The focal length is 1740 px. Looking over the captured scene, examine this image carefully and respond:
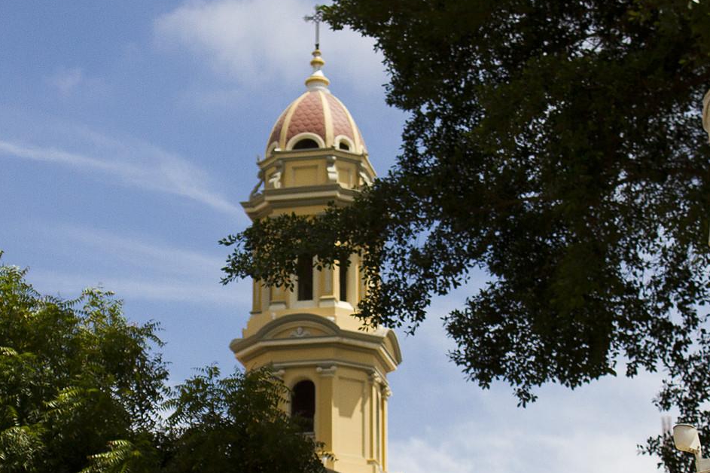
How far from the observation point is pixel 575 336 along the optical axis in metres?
18.2

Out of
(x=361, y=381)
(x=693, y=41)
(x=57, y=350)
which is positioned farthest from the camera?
(x=361, y=381)

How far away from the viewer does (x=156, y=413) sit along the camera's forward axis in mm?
22796

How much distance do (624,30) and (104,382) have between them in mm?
8371

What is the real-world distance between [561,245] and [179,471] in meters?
5.78

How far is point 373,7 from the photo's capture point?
18648 millimetres

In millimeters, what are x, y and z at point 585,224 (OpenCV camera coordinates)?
(2219, -109, 16924)

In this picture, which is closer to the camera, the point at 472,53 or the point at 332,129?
the point at 472,53

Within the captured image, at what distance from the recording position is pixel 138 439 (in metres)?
21.7

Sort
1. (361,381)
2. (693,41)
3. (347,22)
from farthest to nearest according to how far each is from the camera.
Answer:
(361,381), (347,22), (693,41)

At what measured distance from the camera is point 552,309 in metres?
18.0

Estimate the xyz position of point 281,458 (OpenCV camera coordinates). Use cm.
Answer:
(-92, 278, 2171)

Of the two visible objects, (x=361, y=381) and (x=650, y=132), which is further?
(x=361, y=381)

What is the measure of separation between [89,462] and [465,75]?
6635mm

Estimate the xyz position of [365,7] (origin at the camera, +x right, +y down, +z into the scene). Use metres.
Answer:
(0.11, -2.43, 18.71)

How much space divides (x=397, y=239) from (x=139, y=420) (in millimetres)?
4784

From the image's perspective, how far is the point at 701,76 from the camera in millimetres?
16895

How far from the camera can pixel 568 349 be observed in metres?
18.4

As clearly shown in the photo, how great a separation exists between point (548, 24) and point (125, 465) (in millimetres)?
7215

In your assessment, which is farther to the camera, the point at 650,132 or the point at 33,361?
the point at 33,361

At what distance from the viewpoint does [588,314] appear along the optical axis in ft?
57.4

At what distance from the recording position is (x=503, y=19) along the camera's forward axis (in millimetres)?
18207

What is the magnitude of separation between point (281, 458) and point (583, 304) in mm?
6182
